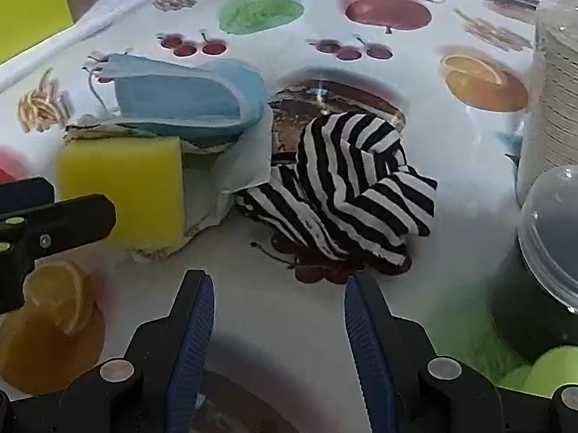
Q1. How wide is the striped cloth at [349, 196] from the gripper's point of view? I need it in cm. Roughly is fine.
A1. roughly 7 cm

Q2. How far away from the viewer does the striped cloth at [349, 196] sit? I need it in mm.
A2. roughly 190 mm

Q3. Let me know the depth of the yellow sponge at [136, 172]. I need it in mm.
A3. roughly 192 mm

